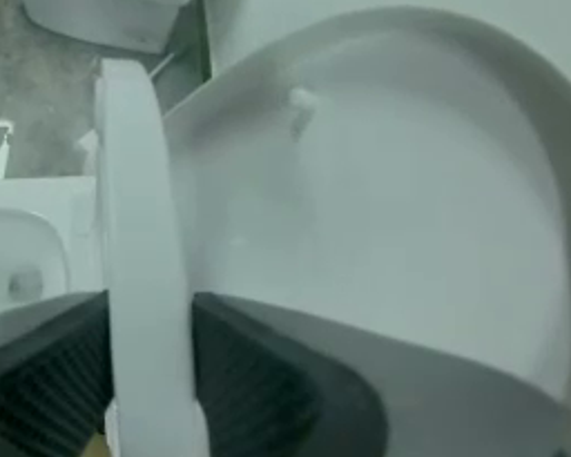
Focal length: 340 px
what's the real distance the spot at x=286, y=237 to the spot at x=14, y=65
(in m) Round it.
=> 1.05
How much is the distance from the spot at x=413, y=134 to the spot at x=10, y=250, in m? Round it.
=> 0.70
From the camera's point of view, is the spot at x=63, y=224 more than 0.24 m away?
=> Yes.
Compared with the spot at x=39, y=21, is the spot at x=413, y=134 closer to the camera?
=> Yes.
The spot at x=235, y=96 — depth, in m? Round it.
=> 0.30
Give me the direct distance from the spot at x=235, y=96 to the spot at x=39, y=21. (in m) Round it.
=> 1.03
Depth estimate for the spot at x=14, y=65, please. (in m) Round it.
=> 0.72
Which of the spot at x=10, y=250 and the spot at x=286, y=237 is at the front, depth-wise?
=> spot at x=286, y=237
